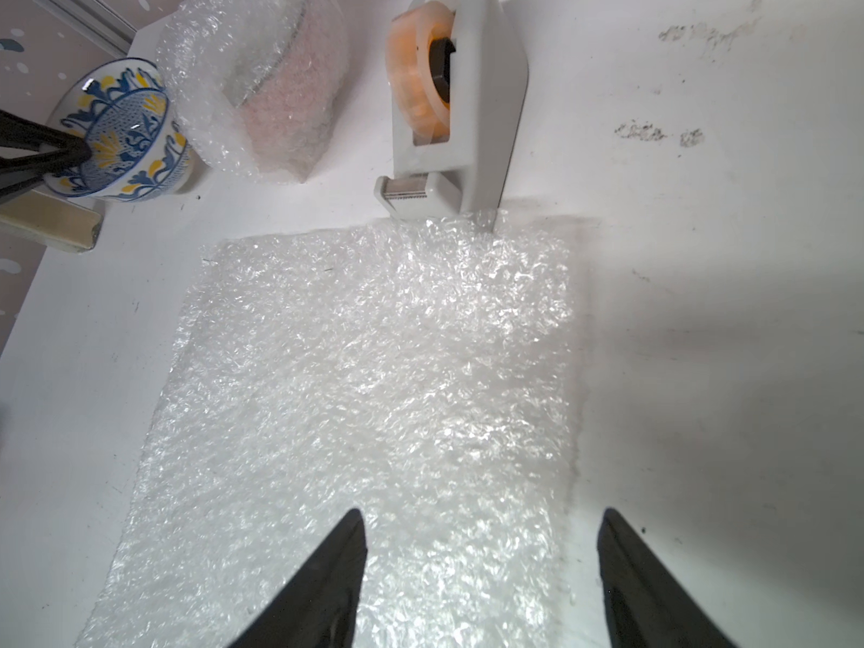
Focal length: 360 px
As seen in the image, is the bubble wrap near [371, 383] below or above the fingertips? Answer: above
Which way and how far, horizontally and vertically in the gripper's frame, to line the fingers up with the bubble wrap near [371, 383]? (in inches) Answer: left: 2.4, down: 1.2
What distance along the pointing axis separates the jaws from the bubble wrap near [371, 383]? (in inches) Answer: 4.0
